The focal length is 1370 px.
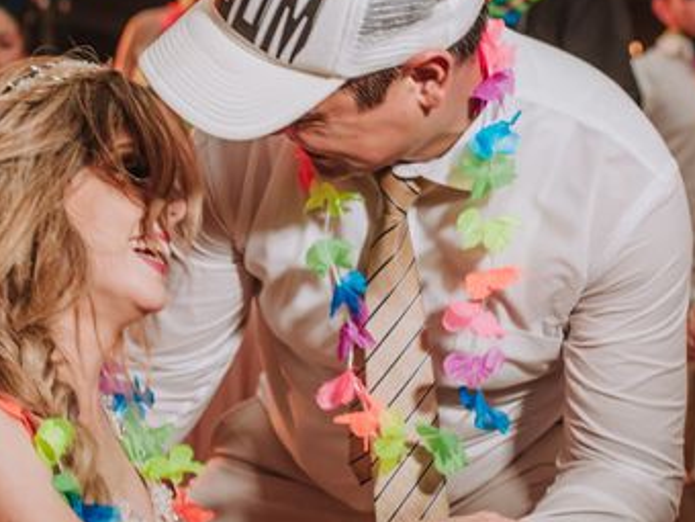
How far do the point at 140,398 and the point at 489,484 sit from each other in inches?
17.4

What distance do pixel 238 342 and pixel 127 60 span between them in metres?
1.59

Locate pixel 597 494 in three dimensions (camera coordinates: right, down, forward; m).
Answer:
(0.27, 0.25, 1.52)

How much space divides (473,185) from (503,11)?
111 cm

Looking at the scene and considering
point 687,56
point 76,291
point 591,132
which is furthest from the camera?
point 687,56

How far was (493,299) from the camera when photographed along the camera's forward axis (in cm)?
161

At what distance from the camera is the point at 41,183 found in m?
1.31

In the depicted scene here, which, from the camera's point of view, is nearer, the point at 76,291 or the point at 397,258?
the point at 76,291

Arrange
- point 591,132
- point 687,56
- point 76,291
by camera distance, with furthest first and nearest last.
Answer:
point 687,56
point 591,132
point 76,291

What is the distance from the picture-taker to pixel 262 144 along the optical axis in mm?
1736

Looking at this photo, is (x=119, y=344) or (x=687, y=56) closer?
(x=119, y=344)

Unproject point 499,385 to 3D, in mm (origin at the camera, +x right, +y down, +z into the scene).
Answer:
(182, 149, 1660)

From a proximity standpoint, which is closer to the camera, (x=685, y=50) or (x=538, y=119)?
(x=538, y=119)

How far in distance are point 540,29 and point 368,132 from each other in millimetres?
1173

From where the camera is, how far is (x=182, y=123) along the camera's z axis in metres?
1.49

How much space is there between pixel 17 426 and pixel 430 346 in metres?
0.59

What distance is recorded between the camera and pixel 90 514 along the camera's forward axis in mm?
1296

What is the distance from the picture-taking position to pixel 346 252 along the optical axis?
1621mm

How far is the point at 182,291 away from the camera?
1.73 metres

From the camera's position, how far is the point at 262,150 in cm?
174

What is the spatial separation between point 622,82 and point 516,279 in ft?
3.43

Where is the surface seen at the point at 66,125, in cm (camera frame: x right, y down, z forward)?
(-28, -13, 133)

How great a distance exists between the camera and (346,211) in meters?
1.63
